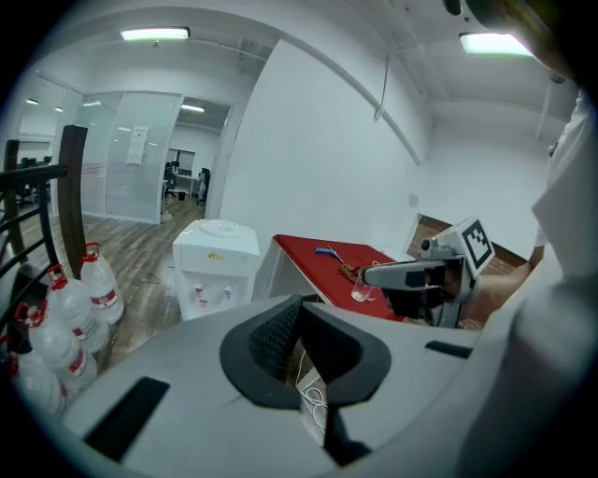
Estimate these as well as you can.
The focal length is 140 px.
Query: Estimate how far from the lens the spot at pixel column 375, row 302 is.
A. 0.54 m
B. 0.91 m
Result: A
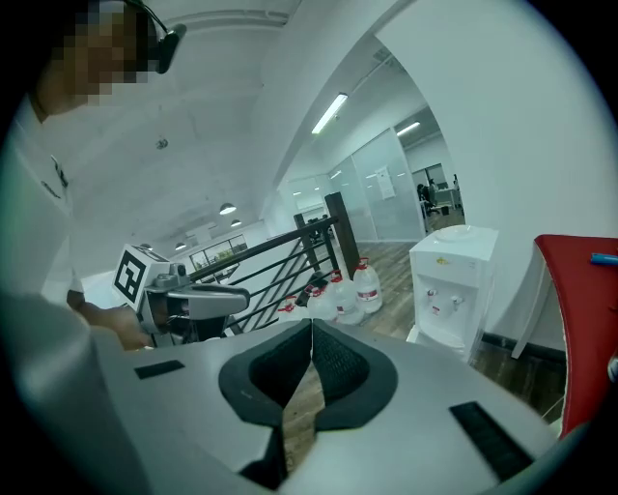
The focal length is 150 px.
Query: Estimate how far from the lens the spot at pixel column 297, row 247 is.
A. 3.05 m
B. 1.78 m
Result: A
